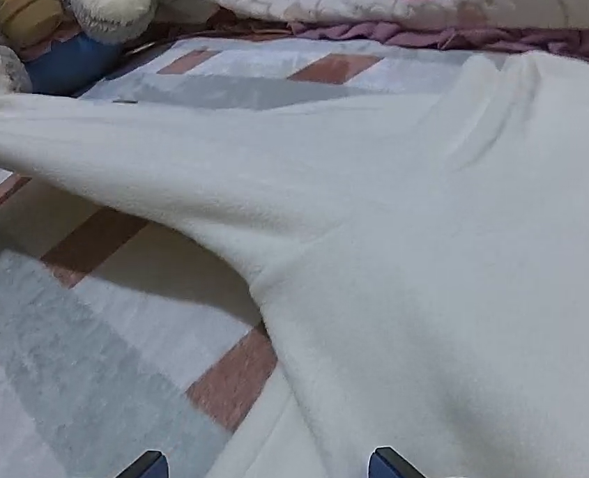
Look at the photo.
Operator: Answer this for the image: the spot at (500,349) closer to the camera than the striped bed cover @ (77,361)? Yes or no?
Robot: Yes
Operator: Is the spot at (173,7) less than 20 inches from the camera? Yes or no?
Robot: No
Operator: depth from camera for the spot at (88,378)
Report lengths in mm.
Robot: 248 millimetres
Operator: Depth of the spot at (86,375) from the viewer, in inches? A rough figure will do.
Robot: 10 inches
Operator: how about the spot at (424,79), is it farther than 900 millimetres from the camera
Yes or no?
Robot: No
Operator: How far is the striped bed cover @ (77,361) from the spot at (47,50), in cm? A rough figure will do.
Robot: 57 centimetres
